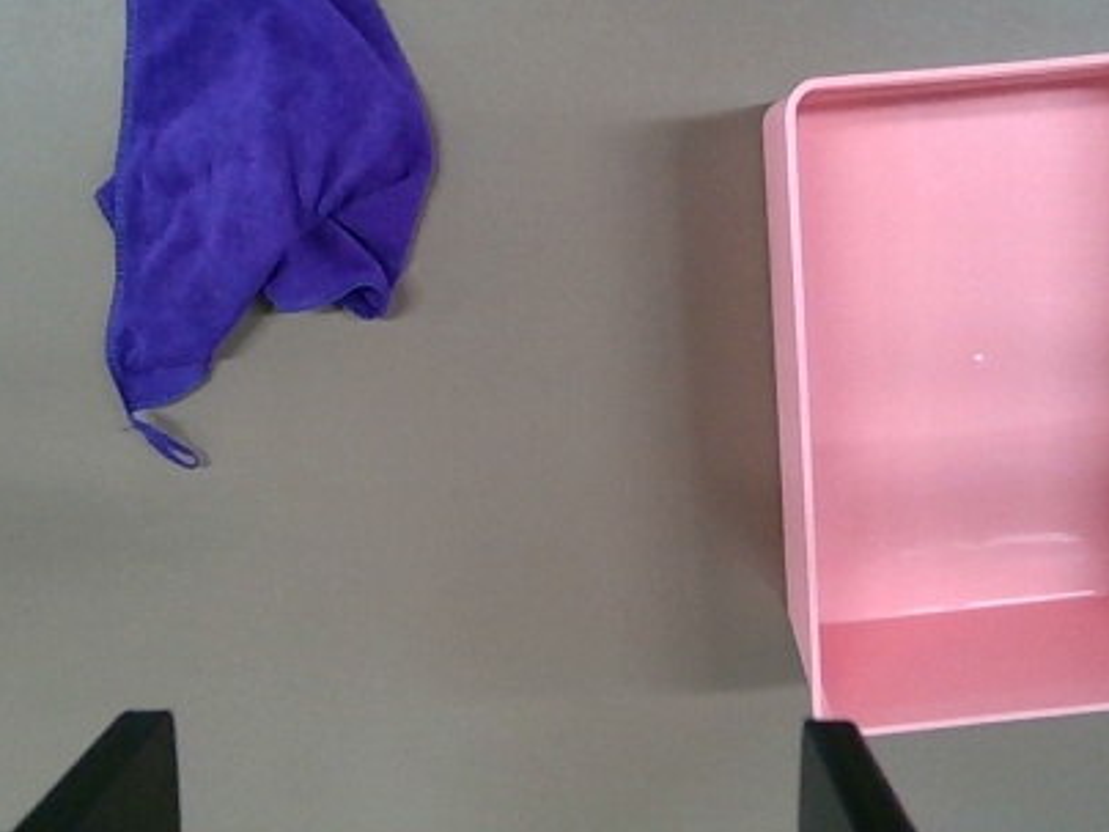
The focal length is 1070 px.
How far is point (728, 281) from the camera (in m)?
0.576
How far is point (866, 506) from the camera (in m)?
0.604
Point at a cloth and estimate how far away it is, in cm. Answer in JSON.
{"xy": [273, 141], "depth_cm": 53.3}
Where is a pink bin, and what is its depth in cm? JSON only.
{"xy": [1041, 264], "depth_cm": 57.6}
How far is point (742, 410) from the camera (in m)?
0.591
